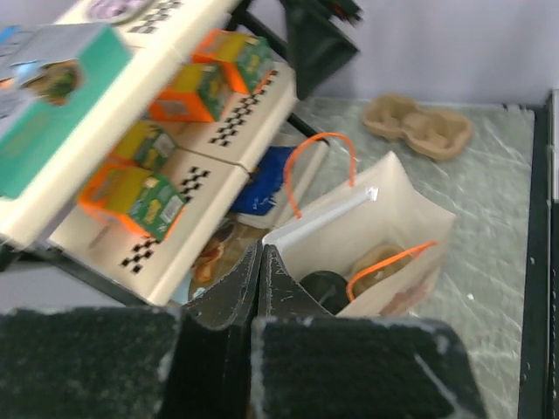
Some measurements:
For my depth test, please say which of the moulded cardboard cup carrier at [419, 130] and the takeout coffee at [325, 289] is the farther object.
the moulded cardboard cup carrier
What's the depth to the paper bag at [384, 219]?
51.2 cm
Tell which is farther away: the point at [383, 335] or the shelf rack at [203, 204].
the shelf rack at [203, 204]
How much distance separates the camera from the point at [330, 285]?
48.6 cm
Camera-to-point at [313, 180] range?
75.2 cm
Which of the point at [445, 21] and the point at [527, 396] is the camera farther from?
the point at [445, 21]
